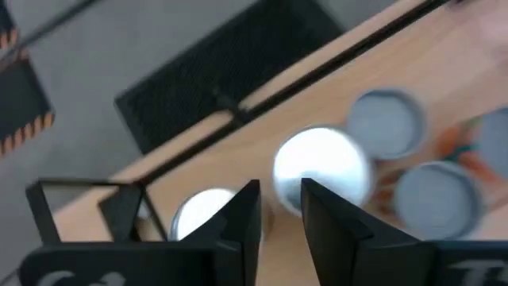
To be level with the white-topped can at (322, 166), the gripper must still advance 7 cm.
